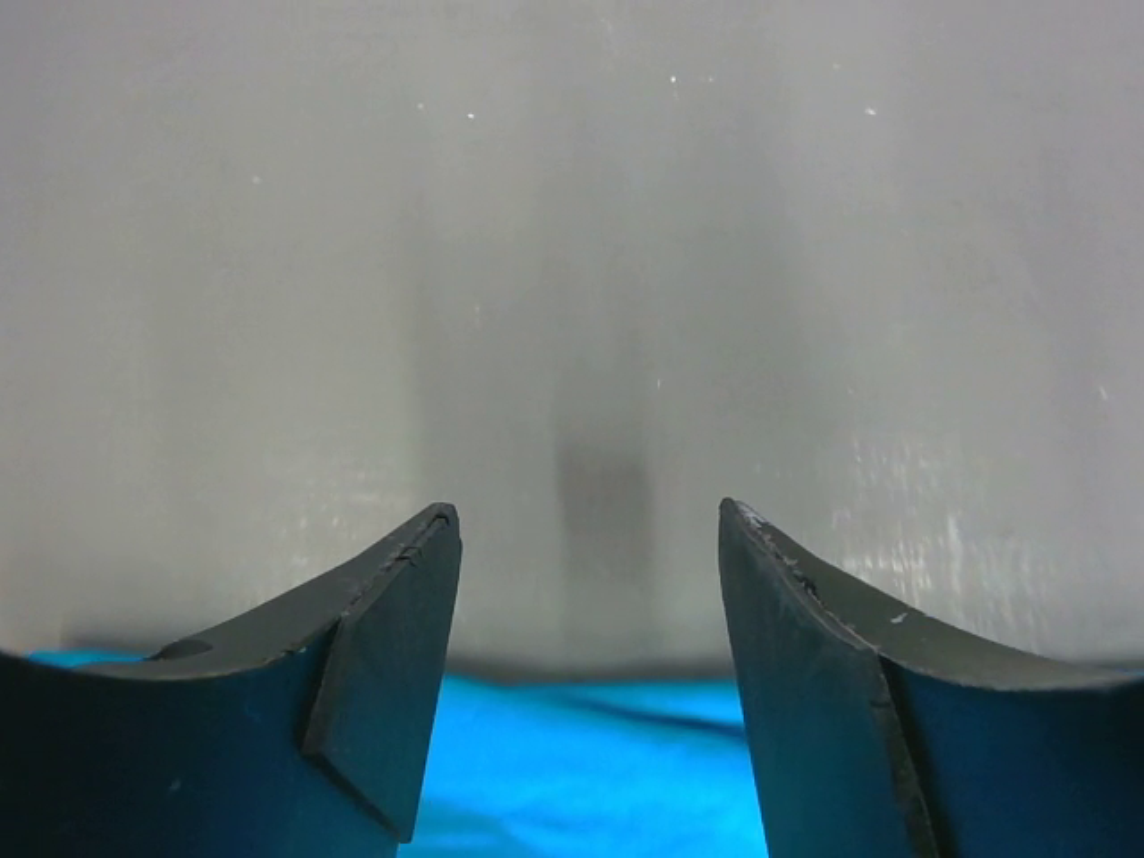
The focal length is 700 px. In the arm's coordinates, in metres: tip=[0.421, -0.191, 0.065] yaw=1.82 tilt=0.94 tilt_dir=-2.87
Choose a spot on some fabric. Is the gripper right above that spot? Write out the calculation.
Fabric: pixel (542, 769)
Going straight down, the gripper lands at: (593, 509)
Offset right in the picture ~ -0.014 m
Offset up in the picture ~ -0.069 m
Picture right, in the arm's axes = (cos(yaw), sin(yaw)) = (cos(1.82), sin(1.82)) = (-0.247, 0.969)
Picture up, in the arm's axes = (-sin(yaw), cos(yaw)) = (-0.969, -0.247)
Move = offset right * picture right + offset up * picture up = -0.014 * (-0.247, 0.969) + (-0.069) * (-0.969, -0.247) = (0.070, 0.003) m
New position = tip + move = (0.421, -0.191) + (0.070, 0.003) = (0.491, -0.188) m
Distance to move = sqrt(0.070**2 + 0.003**2) = 0.070 m
Lined up (within 0.02 m)? 0.070 >= 0.02, so no
